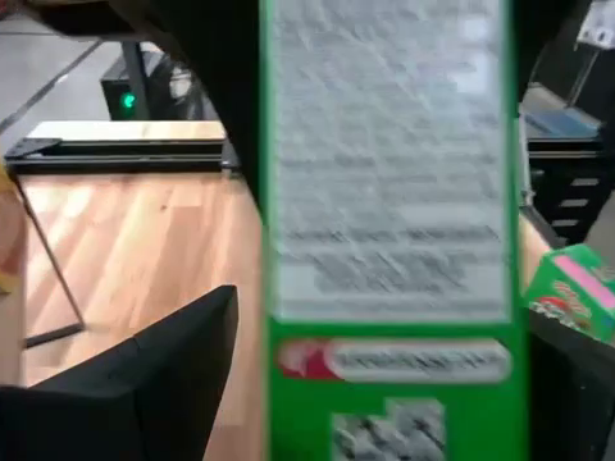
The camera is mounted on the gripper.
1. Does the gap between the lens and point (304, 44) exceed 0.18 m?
no
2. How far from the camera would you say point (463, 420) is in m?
0.065
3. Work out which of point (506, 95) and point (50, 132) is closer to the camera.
point (506, 95)
